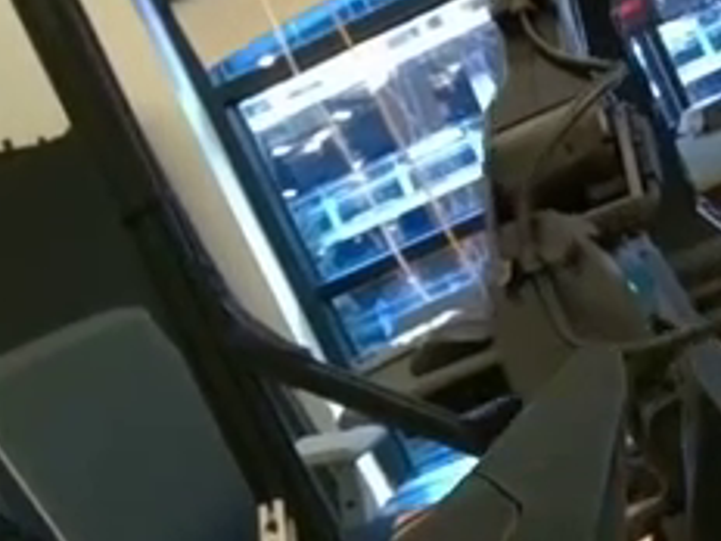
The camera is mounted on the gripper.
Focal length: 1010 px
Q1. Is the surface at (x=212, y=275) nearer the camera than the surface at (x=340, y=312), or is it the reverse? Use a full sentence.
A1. Of the surface at (x=212, y=275) and the surface at (x=340, y=312), the lower depth value goes to the surface at (x=212, y=275).

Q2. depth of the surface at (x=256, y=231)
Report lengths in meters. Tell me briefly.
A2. The depth of the surface at (x=256, y=231) is 3.85 metres.

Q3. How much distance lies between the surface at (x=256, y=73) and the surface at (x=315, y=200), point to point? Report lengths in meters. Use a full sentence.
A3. Taking depth into account, the surface at (x=256, y=73) and the surface at (x=315, y=200) are 0.52 metres apart.

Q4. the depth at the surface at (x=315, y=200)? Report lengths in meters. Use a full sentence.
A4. The photo places the surface at (x=315, y=200) at a depth of 3.89 metres.

